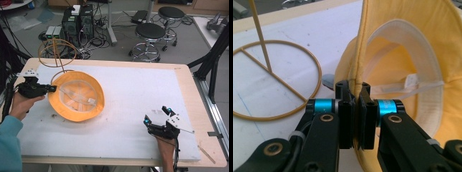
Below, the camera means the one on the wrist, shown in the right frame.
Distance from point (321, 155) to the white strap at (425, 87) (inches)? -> Just about 8.4 inches.
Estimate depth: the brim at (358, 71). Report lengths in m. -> It's 0.104 meters away.
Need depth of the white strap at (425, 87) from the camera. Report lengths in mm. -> Roughly 228 millimeters from the viewpoint.
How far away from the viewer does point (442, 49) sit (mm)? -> Its depth is about 213 millimeters.
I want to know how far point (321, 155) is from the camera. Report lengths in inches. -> Somewhere near 2.0 inches.
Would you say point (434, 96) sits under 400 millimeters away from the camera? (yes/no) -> Yes
